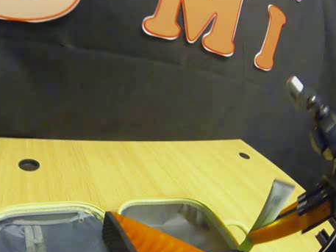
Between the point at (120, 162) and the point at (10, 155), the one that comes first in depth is the point at (10, 155).
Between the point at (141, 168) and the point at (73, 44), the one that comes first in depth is the point at (73, 44).
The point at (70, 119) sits 640 mm from the camera.
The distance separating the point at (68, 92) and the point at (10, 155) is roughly 262 mm.
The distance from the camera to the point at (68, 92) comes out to 585 mm.
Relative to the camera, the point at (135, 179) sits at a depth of 664 mm.
